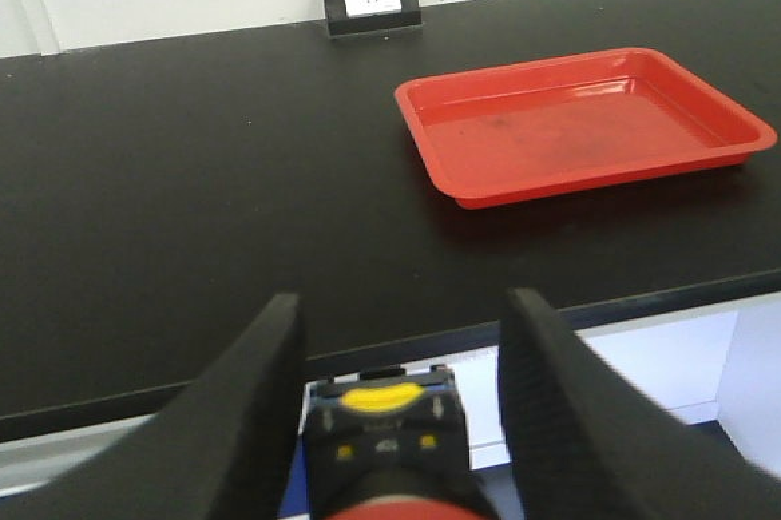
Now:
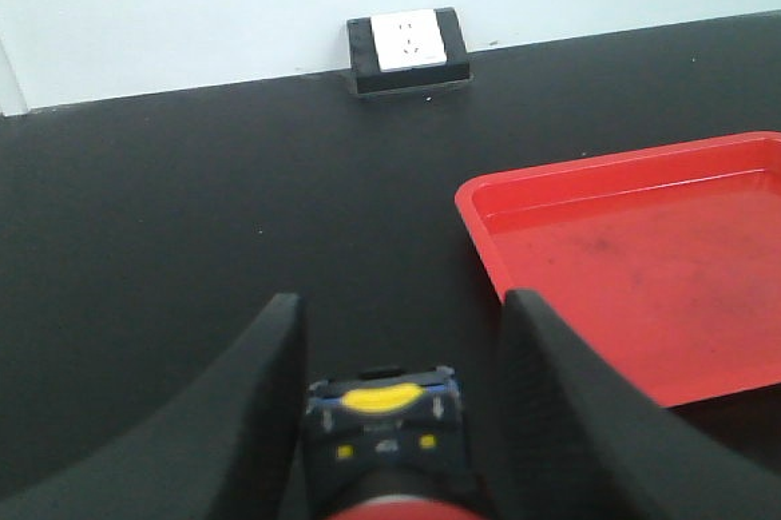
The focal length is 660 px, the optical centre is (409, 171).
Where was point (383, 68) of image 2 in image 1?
[349, 15]
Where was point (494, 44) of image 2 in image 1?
[443, 0]
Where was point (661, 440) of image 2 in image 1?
on the gripper
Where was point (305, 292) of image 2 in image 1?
[283, 154]
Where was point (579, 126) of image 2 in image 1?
[501, 54]
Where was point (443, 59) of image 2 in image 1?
[398, 7]
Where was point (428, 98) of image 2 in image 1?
[386, 37]
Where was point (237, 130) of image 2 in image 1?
[232, 61]
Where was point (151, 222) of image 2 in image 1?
[167, 118]
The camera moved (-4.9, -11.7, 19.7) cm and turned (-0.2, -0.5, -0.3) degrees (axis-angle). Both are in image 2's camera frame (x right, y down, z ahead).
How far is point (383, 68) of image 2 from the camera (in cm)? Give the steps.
Match in image 1: (349, 15)
Lens distortion: small
Corrected for the turn = (349, 15) rotated by (0.2, 0.5, 0.3) degrees = (356, 12)
Disparity in y = 12 - 68 = -56 px
Pixels from centre = 12 - 171 = -159 px
Depth = (focal length * move down - pixels from centre * move ahead) / disparity = (660 * (-11.7) - (-159) * 19.7) / (-56) = (-7722 - (-3132.3)) / (-56) = -4589.7 / (-56) = 82.0 cm
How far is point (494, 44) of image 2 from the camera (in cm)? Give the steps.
Match in image 1: (443, 0)
Lens distortion: small
Corrected for the turn = (443, 0) rotated by (0.2, 0.5, 0.3) degrees = (450, -2)
Disparity in y = -2 - 44 = -46 px
Pixels from centre = -2 - 171 = -173 px
Depth = (focal length * move down - pixels from centre * move ahead) / disparity = (660 * (-11.7) - (-173) * 19.7) / (-46) = (-7722 - (-3408.1)) / (-46) = -4313.9 / (-46) = 93.8 cm
